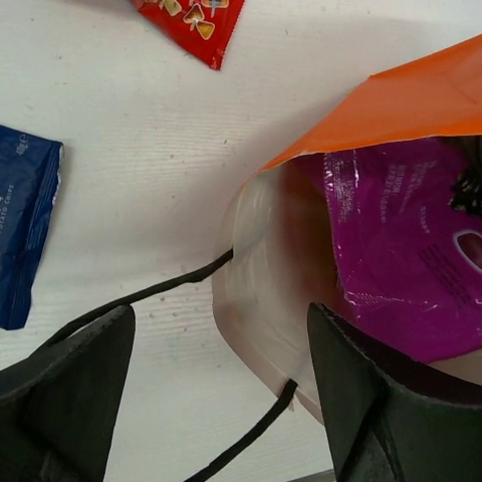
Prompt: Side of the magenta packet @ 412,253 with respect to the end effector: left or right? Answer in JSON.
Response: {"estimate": "right"}

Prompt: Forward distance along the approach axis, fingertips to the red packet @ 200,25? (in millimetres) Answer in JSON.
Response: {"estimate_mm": 222}

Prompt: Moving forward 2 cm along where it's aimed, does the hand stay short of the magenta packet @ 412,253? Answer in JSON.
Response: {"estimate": true}

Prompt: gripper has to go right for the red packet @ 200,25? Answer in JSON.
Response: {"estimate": false}

